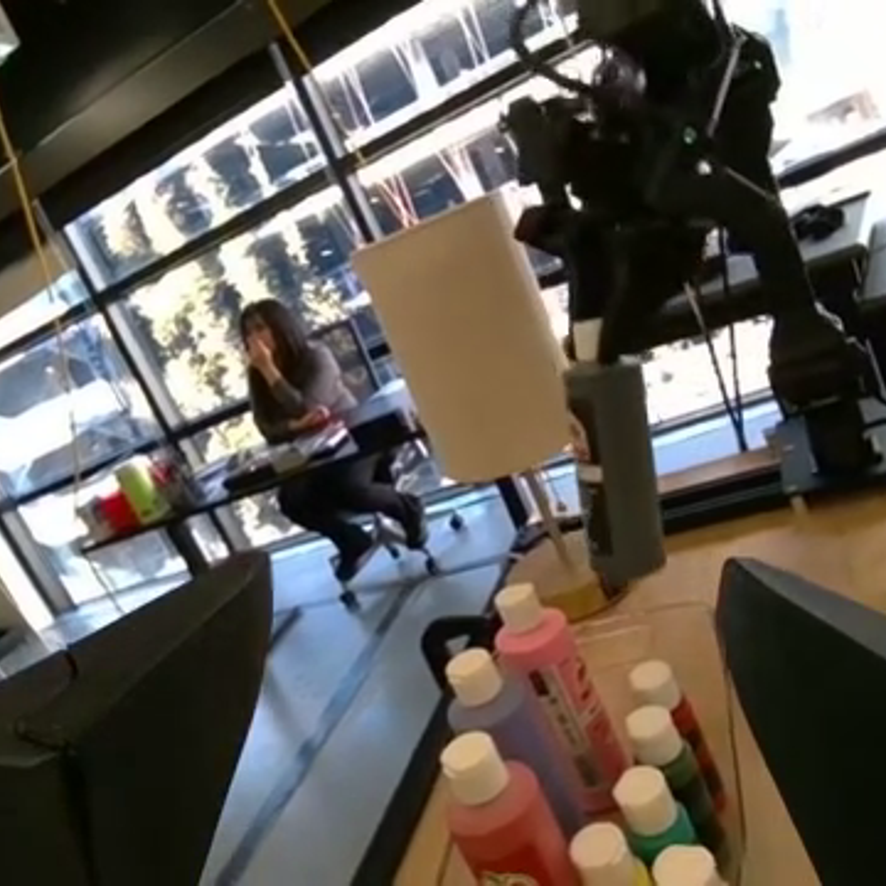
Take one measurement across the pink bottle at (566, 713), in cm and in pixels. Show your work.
True size ≈ 17.0 cm
Edge pixels: (510, 589), (610, 811)
Size in pixels = √((610 − 510)² + (811 − 589)²) = 243 px
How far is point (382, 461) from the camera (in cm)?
289.3
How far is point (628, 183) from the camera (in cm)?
45.9
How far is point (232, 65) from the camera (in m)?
3.437
